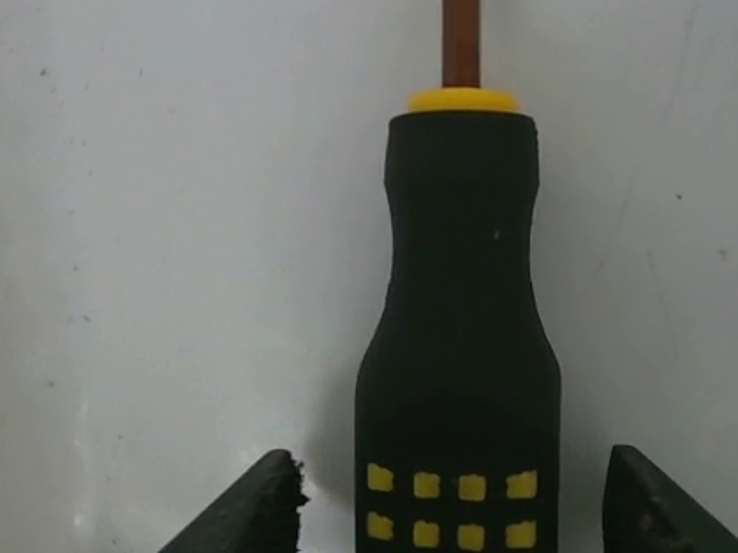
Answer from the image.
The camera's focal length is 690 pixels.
I wonder if the white bin at (132, 164) is further away from the camera than the spot at pixel (698, 530). Write 1 for yes and 0 for no.
=> 1
What is the distance between the camera and the spot at pixel (229, 101)? (in cm)
=> 10.3
Could you check which is nearer to the camera, the spot at pixel (254, 273) or the screwdriver at (458, 305)?
=> screwdriver at (458, 305)
Estimate the real-world distance between the screwdriver at (458, 305) and the white bin at (132, 164). (in cm)
=> 5.8
How far is the spot at pixel (101, 20) to the spot at pixel (698, 530)? (in cm)
=> 10.4
Could you estimate how far the spot at pixel (166, 298) is from the camera? (in cm)
=> 11.1
How far is the spot at pixel (101, 20) from me, looking through this camera? (in cm)
=> 10.4
what is distance of the spot at pixel (20, 71) to the camera
(in cm)
=> 10.6
